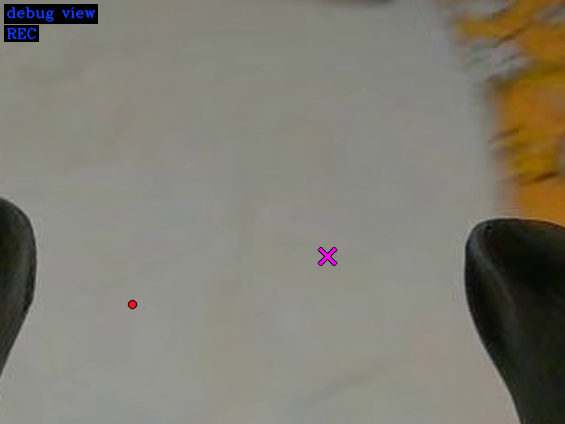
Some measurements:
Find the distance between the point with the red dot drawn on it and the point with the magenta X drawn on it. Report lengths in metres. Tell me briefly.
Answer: 0.145 meters
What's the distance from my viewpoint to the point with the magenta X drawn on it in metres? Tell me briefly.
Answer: It's 0.479 meters away.
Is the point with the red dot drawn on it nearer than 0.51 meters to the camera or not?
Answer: yes
